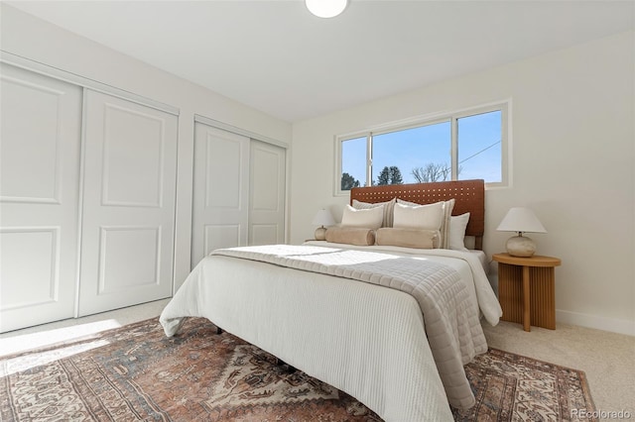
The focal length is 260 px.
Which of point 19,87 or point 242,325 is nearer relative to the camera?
point 242,325

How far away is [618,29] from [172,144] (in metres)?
4.08

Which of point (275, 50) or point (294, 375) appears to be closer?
point (294, 375)

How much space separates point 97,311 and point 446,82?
4.12 metres

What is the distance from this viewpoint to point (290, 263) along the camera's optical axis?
1.43 meters

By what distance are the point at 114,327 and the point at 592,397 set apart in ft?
9.81

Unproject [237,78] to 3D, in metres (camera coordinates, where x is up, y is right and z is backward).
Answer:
(1.47, -0.88, -2.93)

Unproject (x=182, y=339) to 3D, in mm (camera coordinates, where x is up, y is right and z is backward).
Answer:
(-892, -941, -1838)

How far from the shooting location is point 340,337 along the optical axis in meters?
1.10

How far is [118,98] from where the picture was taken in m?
2.48

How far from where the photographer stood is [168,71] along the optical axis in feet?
9.20

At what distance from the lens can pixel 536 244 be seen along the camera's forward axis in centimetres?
241

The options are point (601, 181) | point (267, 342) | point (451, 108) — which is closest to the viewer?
point (267, 342)

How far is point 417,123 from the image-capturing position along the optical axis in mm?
3211

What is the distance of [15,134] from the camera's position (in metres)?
1.96

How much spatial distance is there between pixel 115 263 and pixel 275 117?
2791mm

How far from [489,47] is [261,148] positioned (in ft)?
9.47

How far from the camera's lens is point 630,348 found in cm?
180

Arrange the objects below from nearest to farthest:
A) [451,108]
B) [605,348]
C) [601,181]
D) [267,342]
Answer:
[267,342] → [605,348] → [601,181] → [451,108]

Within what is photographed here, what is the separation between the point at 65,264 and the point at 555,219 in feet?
13.7

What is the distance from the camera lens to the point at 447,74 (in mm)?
2783

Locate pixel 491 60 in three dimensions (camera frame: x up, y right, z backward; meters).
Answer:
(1.44, 1.66, -2.53)

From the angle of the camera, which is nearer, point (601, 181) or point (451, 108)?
point (601, 181)
